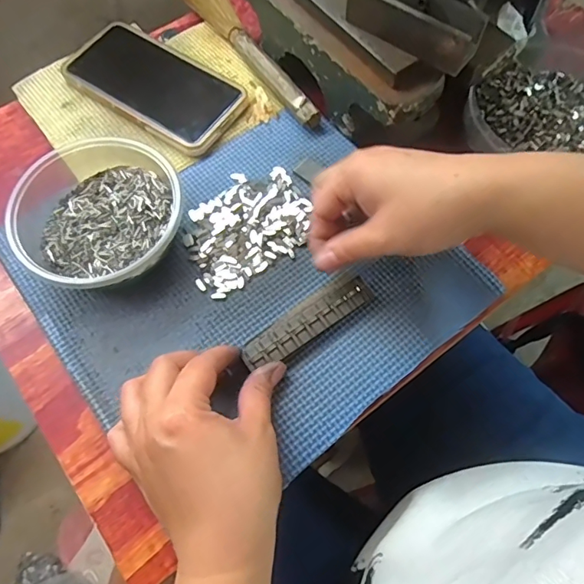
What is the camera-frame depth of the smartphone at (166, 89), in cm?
41.5
